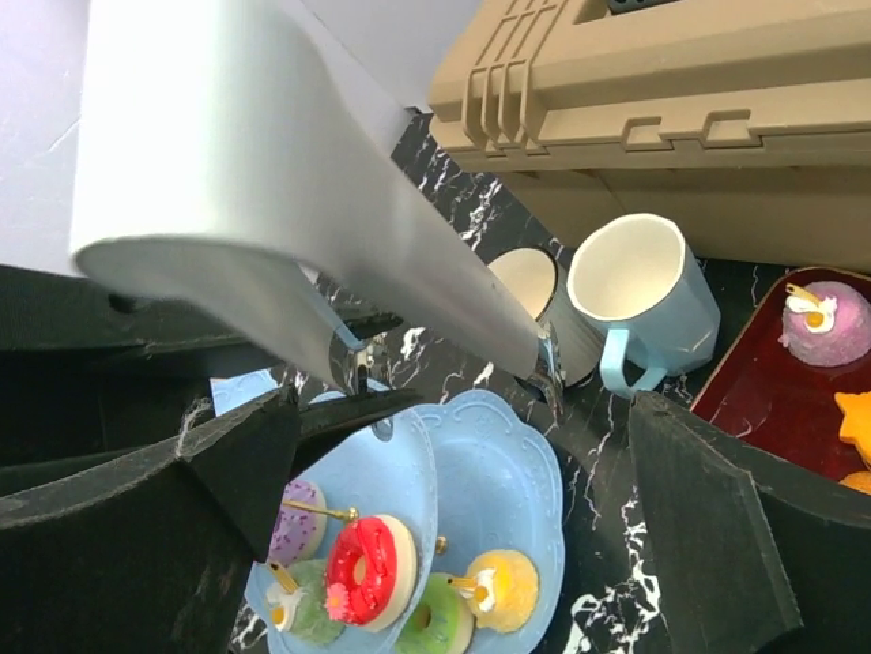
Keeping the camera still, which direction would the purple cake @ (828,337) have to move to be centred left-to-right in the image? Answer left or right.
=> left
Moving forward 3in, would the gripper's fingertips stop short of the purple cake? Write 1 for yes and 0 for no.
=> 1
